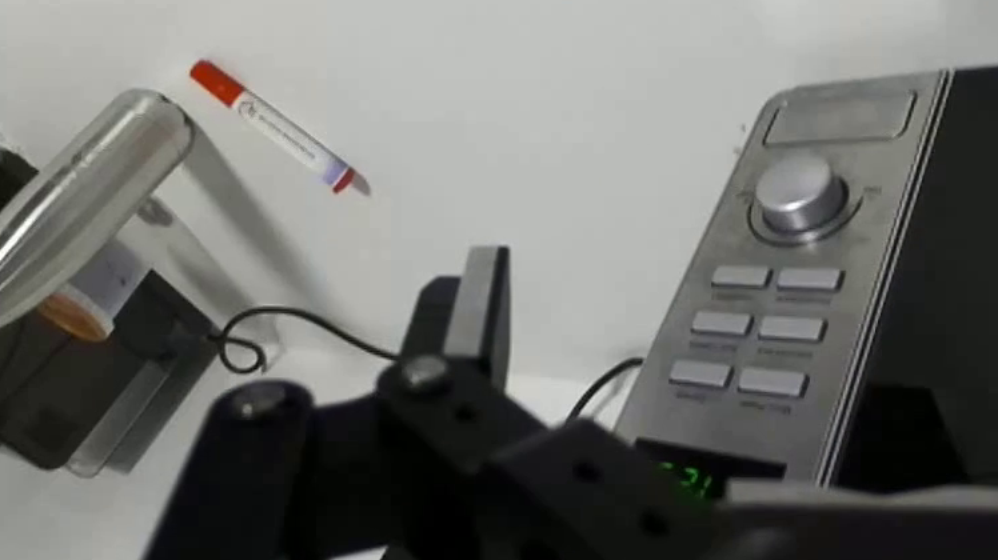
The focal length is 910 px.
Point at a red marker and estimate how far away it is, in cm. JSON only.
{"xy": [274, 126], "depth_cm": 68.3}
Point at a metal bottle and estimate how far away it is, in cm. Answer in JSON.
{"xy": [62, 230], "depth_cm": 68.6}
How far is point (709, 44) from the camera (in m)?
0.437
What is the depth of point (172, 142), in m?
0.751
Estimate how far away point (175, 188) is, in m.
0.889
